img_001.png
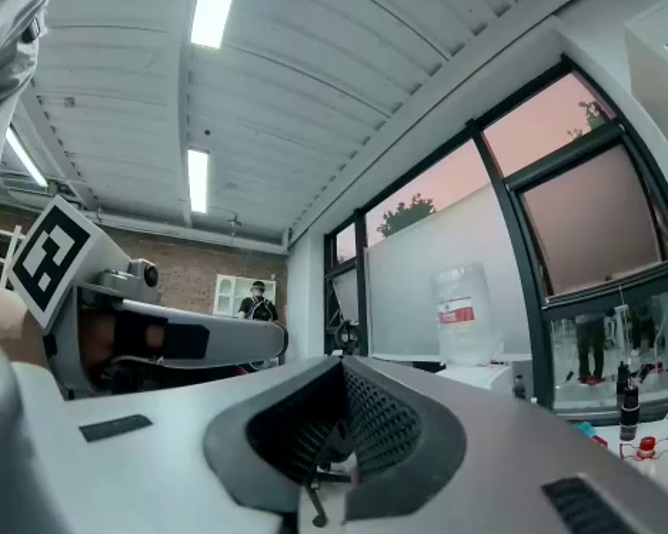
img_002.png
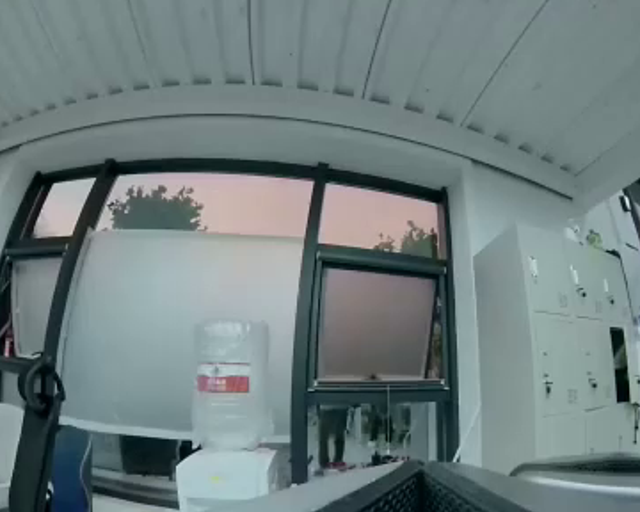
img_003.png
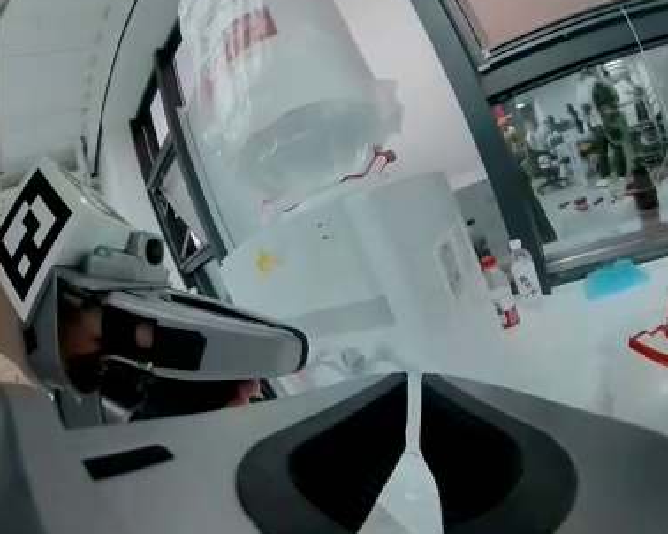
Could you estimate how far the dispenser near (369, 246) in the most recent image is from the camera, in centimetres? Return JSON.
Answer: {"result_cm": 23}
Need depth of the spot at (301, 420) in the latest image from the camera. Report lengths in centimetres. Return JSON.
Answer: {"result_cm": 7}
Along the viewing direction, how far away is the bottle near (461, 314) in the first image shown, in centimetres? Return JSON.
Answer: {"result_cm": 83}
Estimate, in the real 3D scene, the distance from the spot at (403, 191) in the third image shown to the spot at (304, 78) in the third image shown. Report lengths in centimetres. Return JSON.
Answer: {"result_cm": 20}
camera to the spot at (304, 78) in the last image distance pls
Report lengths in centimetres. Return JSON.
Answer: {"result_cm": 30}
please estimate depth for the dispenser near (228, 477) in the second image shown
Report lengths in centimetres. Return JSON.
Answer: {"result_cm": 68}
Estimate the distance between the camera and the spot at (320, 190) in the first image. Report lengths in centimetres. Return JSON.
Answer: {"result_cm": 287}
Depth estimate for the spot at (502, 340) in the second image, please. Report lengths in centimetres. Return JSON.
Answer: {"result_cm": 100}
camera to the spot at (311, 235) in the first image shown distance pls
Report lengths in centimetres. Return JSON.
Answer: {"result_cm": 352}
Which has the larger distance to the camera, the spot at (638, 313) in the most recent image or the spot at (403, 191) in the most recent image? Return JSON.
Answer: {"result": "spot at (638, 313) in the most recent image"}
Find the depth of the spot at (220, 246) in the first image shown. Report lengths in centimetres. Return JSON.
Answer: {"result_cm": 363}
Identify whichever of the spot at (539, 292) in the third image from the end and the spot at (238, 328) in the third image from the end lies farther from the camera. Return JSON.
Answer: {"result": "spot at (539, 292) in the third image from the end"}
